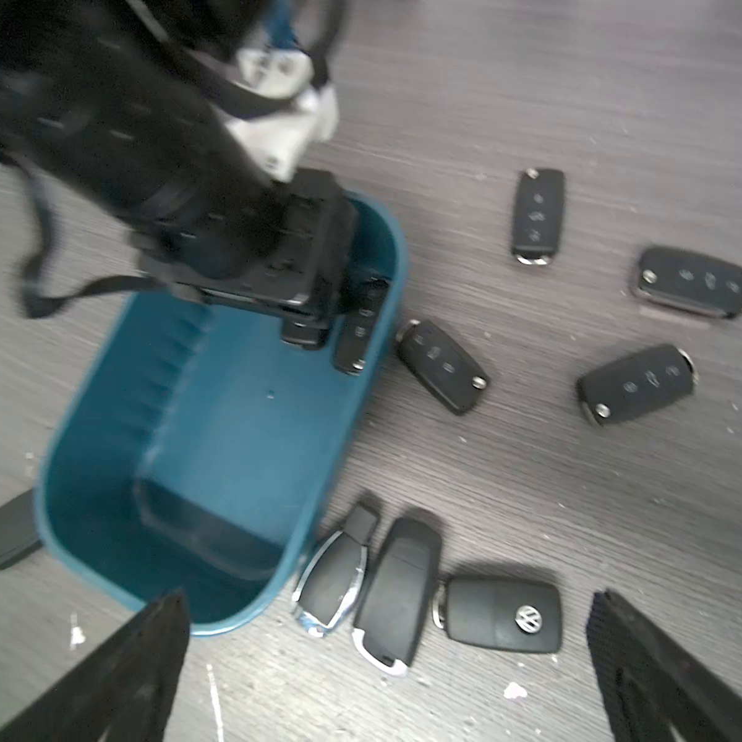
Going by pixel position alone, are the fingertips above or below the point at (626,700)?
above

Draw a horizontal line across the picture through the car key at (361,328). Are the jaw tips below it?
yes

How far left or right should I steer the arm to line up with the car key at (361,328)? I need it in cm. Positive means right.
-3

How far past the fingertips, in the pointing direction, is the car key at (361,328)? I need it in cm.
20

